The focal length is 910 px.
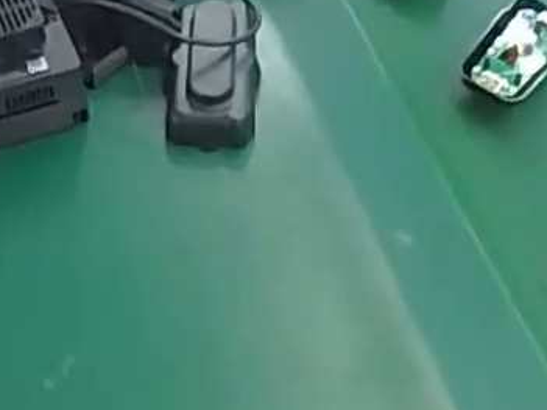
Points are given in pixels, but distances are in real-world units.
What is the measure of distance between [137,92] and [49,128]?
6.1cm

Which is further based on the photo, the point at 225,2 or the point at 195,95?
the point at 225,2

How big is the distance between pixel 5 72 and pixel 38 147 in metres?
0.050

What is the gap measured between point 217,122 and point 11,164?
12.1 cm

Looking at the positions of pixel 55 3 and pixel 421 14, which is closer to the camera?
pixel 55 3

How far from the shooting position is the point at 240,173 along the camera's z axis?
509mm

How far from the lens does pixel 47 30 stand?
1.668 ft

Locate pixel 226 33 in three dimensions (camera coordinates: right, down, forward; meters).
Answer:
(-0.028, -0.102, 0.545)

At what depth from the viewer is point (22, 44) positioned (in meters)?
0.493

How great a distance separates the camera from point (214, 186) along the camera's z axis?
1.654 ft

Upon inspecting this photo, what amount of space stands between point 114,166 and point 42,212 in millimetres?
49

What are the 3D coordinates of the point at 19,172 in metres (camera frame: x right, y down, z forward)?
(-0.145, -0.019, 0.510)

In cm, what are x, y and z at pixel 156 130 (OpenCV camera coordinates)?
(-6.8, -4.3, 52.4)

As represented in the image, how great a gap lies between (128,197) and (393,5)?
0.806ft

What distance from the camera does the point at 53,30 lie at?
51.2 centimetres

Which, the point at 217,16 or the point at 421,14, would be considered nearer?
the point at 217,16

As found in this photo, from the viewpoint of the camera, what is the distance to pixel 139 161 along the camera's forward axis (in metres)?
0.514

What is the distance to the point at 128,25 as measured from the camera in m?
0.528

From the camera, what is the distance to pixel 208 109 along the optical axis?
1.662ft

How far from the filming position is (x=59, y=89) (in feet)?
1.618

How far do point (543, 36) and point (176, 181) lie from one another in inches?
9.23
